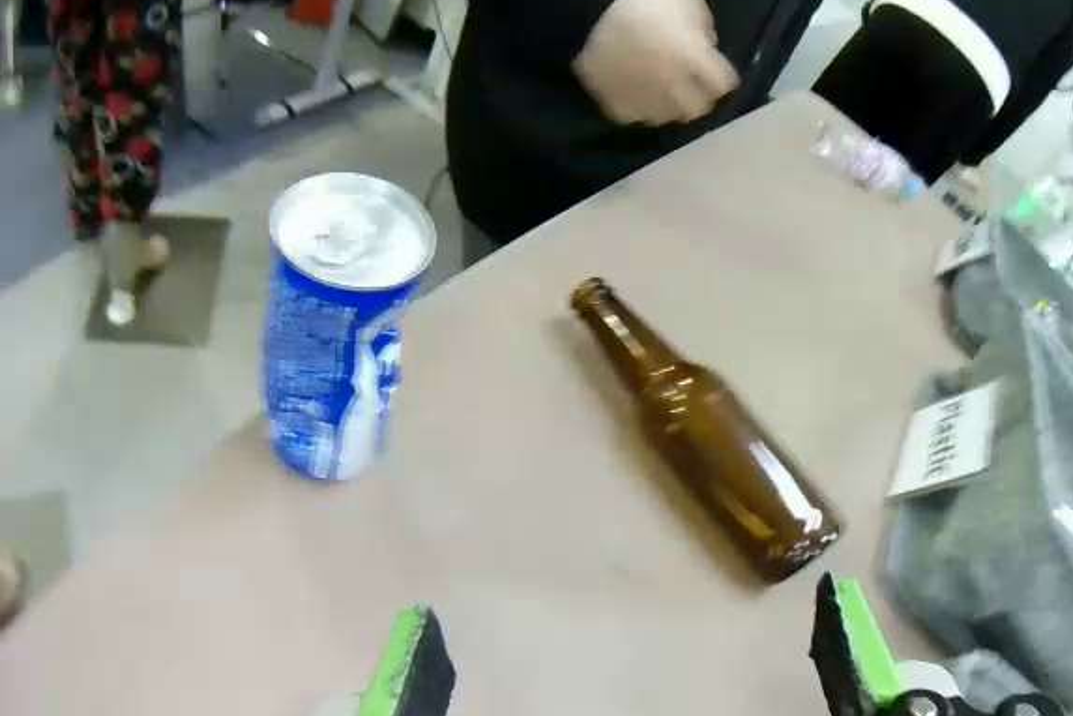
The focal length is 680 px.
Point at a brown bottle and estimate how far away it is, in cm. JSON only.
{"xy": [718, 448], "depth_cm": 33.2}
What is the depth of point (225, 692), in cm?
21.3
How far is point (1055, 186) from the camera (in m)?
1.838
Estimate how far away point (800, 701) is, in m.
0.320
